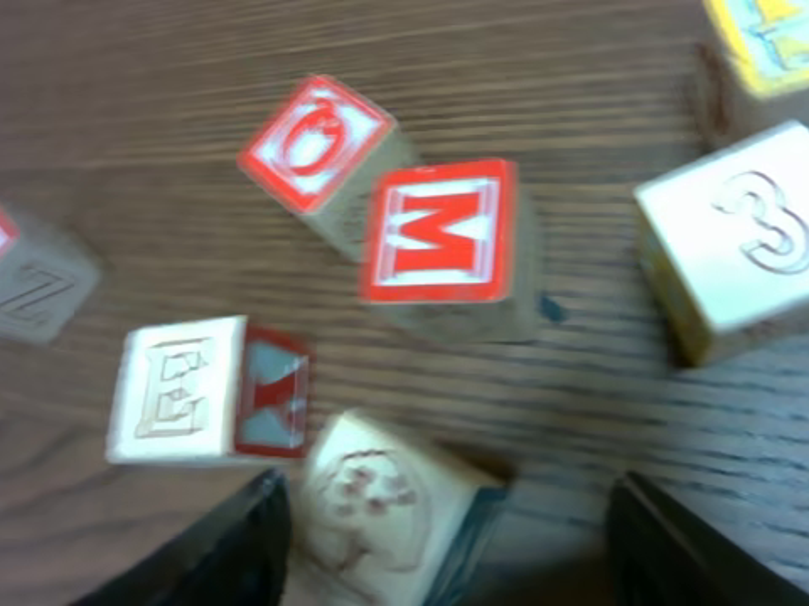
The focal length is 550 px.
Question: Need to know: does aligning with the red-faced block seen at [329, 143] require a leftward move of the jaws?
a. Yes
b. No
Answer: a.

Question: What's the distance from the claw tips to the pale block seen at [213, 372]?
a. 9.7 cm
b. 5.6 cm
Answer: b.

Question: Tell me whether the jaws would still fall short of the red-faced block seen at [329, 143] once pushed 2 cm along their axis.
a. Yes
b. No
Answer: a.

